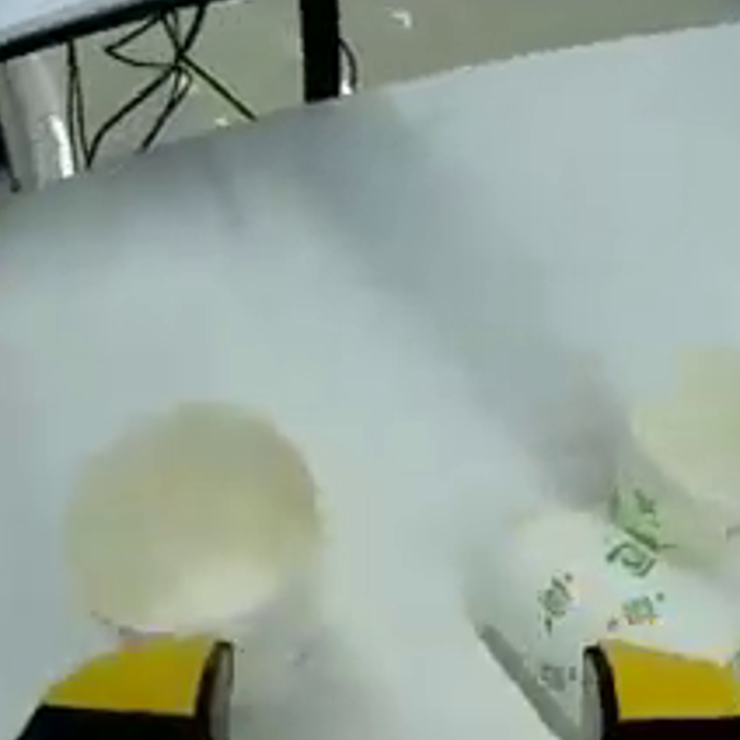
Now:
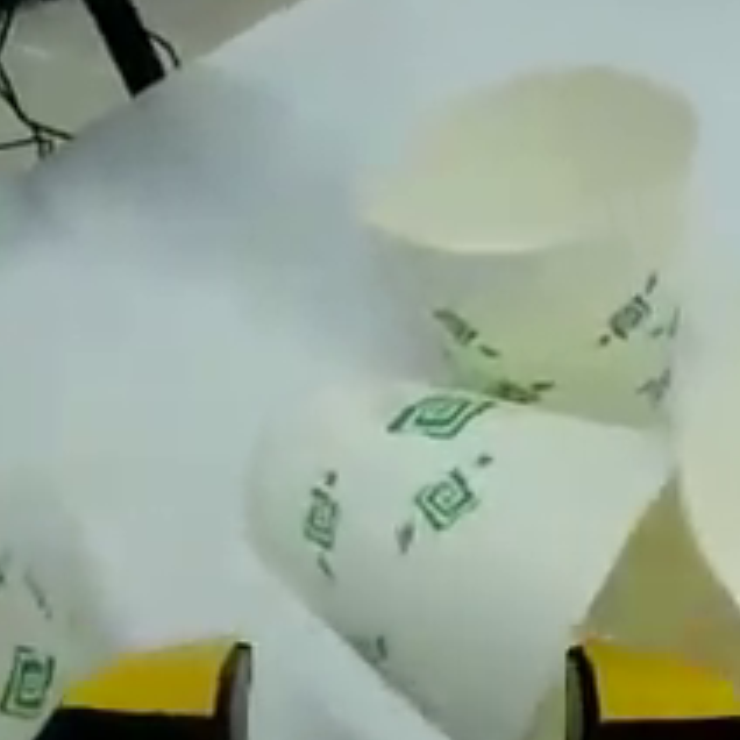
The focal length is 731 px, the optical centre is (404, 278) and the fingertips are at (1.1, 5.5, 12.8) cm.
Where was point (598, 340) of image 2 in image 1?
[715, 536]
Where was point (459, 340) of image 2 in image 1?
[639, 509]
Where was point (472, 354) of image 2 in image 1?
[642, 518]
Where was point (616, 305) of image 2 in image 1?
[732, 524]
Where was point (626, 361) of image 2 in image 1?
[718, 548]
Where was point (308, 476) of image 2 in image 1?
[549, 569]
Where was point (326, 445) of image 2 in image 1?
[566, 553]
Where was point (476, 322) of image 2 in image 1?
[660, 505]
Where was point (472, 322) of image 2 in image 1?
[658, 504]
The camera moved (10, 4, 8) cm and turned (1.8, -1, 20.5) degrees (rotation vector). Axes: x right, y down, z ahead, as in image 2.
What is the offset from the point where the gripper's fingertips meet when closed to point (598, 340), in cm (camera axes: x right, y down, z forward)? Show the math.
Match in image 1: (715, 536)
Lens distortion: too large to triangulate
Depth ≈ 14.5 cm
Right of the camera ≈ 4.0 cm
Down from the camera ≈ 1.3 cm
From the fingertips = (right, down, depth) − fingertips = (4.0, 1.3, 14.5) − (1.1, 5.5, 12.8) = (2.9, -4.2, 1.7) cm
If I closed now, would that point be between the fingertips? no
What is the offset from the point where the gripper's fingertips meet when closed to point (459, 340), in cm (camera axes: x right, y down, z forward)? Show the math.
Match in image 1: (639, 509)
Lens distortion: too large to triangulate
Depth ≈ 15.5 cm
Right of the camera = (x − centre x) × depth / focal length = (459 − 404) × 15.5 / 731 = 1.2 cm
Down from the camera = (y − centre y) × depth / focal length = (340 − 278) × 15.5 / 731 = 1.3 cm
From the fingertips = (right, down, depth) − fingertips = (1.2, 1.3, 15.5) − (1.1, 5.5, 12.8) = (0.1, -4.2, 2.7) cm
If I closed now, would that point be between the fingertips? no
